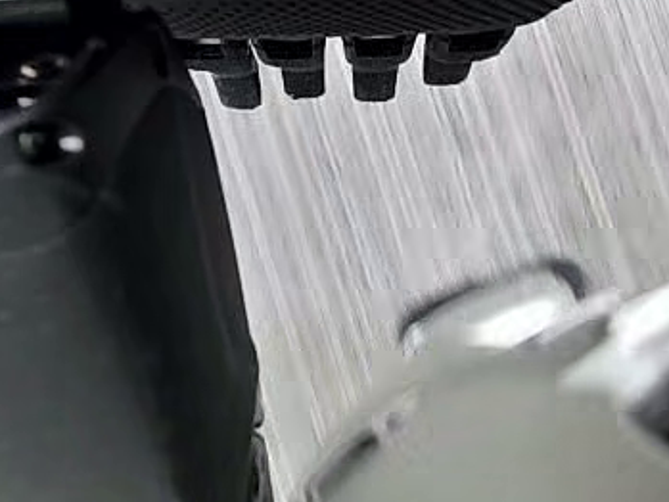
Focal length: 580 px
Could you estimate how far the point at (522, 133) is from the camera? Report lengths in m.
0.638 meters
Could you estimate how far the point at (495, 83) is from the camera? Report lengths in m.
0.640 meters
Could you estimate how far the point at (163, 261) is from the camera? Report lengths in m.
0.057 meters
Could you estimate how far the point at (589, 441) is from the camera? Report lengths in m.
0.083 meters
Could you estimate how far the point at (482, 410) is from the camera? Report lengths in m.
0.098 meters
